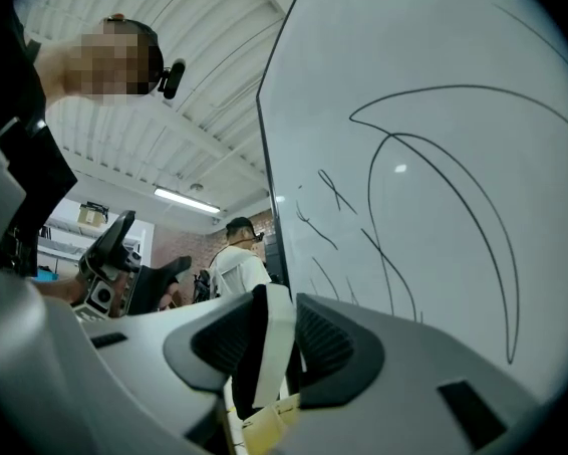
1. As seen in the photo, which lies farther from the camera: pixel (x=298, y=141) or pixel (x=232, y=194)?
pixel (x=232, y=194)
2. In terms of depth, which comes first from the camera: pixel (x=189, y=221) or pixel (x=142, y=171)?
pixel (x=142, y=171)
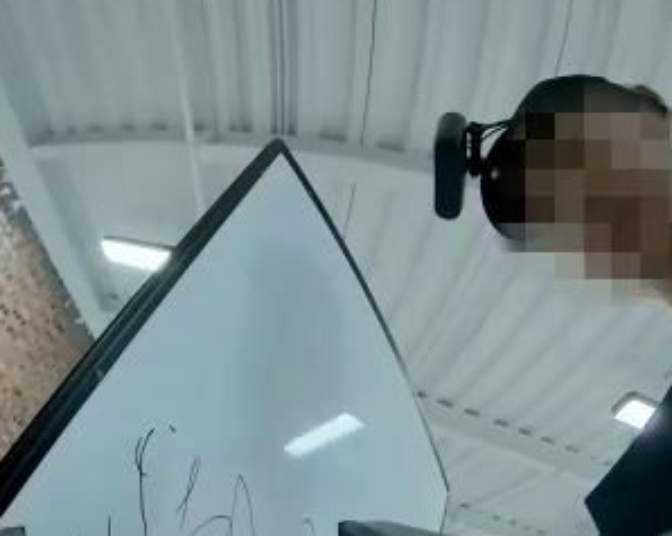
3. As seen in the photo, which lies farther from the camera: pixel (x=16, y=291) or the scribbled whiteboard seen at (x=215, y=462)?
pixel (x=16, y=291)
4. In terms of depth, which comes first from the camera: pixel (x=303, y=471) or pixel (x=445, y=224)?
pixel (x=303, y=471)
